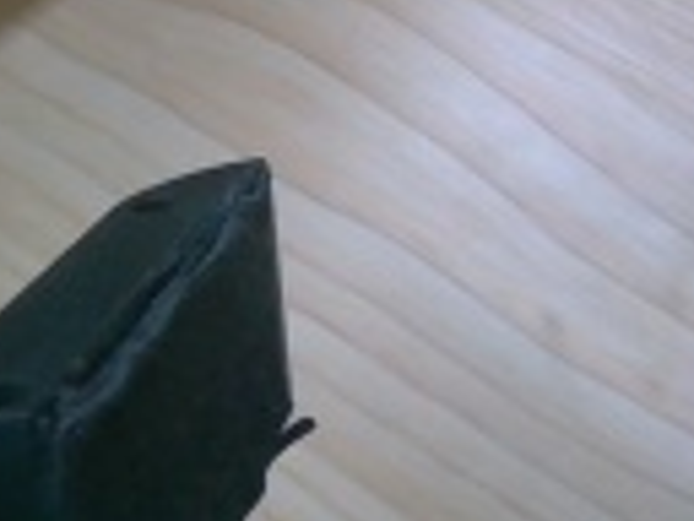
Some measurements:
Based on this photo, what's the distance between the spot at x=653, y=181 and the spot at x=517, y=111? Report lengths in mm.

about 24 mm

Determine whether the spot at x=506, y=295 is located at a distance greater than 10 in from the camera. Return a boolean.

false

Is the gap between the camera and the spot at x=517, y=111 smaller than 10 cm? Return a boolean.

false

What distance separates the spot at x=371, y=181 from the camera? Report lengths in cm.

about 18 cm

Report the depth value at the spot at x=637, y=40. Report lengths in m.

about 0.18 m

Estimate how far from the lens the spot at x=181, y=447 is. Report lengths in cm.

about 8 cm

